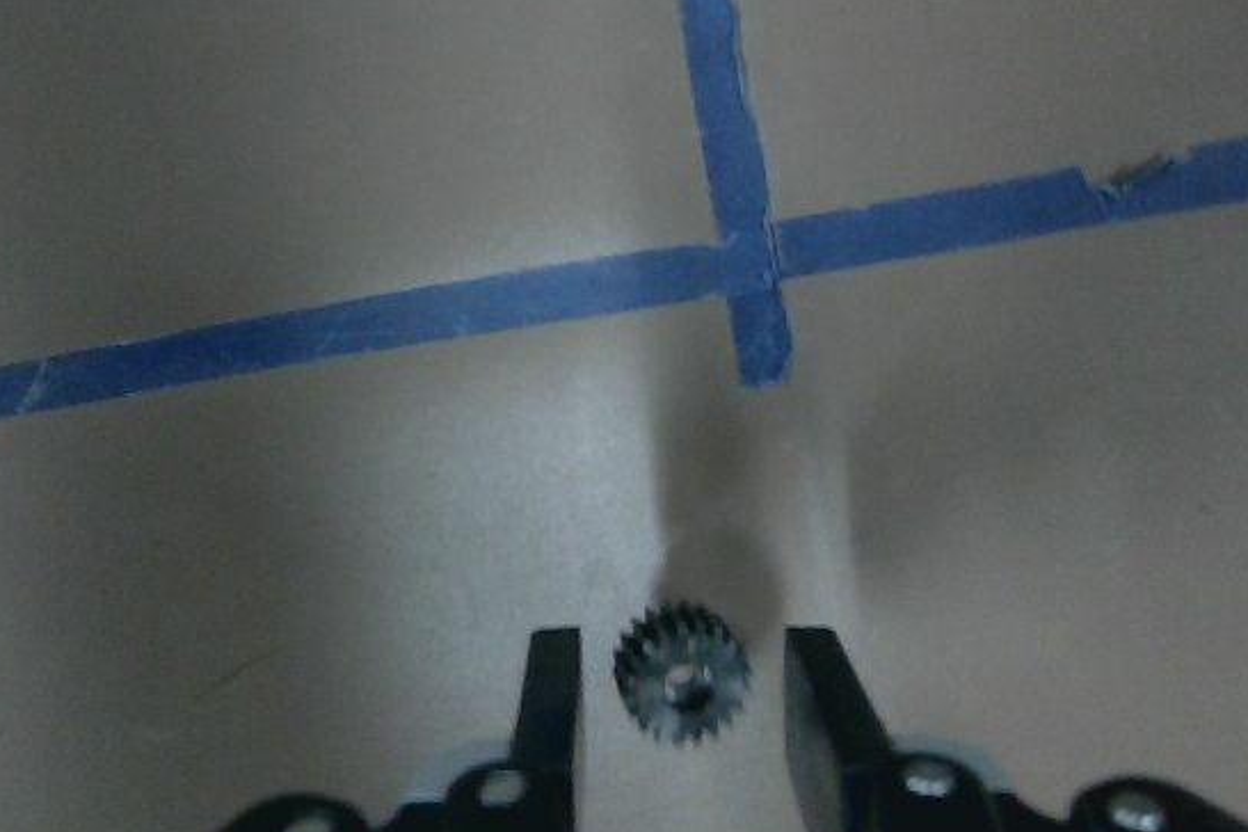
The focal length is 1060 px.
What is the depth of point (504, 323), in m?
0.191
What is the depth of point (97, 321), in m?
0.204
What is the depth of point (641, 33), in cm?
18.1
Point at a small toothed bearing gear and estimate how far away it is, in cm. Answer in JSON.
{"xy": [680, 684], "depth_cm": 19.1}
